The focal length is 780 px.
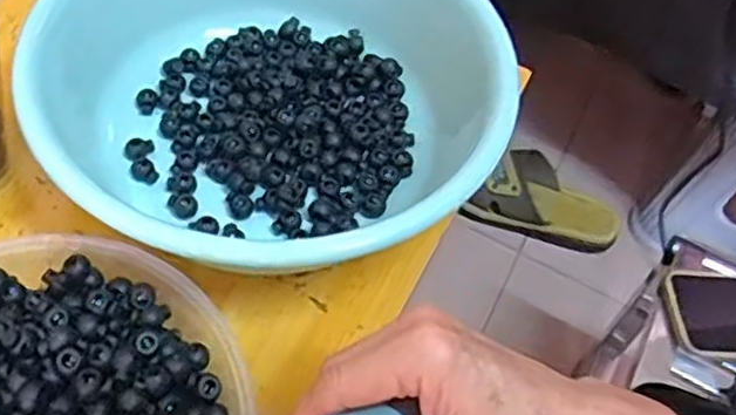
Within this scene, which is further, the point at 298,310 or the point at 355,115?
the point at 355,115

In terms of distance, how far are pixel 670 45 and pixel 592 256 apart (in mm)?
329

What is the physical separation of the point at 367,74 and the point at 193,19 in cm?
13.9

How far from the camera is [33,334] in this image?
1.329 ft

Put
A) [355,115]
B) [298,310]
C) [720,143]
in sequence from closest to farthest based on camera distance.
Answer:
1. [298,310]
2. [355,115]
3. [720,143]

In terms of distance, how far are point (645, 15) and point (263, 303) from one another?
851 millimetres

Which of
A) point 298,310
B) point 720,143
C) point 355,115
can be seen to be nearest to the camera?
point 298,310

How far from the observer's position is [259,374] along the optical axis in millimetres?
449

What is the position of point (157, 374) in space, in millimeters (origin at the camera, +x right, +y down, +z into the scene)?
(-111, 86, 408)

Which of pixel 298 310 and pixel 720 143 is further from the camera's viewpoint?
pixel 720 143

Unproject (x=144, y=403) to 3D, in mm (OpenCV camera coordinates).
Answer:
(-115, 99, 398)

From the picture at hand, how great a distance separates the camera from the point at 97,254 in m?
0.438

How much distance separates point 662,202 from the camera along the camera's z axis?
3.624ft

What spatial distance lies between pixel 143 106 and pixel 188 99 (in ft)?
0.106

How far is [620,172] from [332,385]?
1.125m

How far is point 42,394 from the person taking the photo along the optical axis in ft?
1.275

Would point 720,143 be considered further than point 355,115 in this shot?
Yes

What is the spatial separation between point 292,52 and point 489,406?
34.2 centimetres

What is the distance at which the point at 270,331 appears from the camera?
468mm

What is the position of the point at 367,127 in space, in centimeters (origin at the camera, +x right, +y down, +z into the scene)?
(-0.2, -5.7, 54.5)

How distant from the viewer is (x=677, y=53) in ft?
3.807

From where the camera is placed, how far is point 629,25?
1.143 meters

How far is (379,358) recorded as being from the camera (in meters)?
0.318
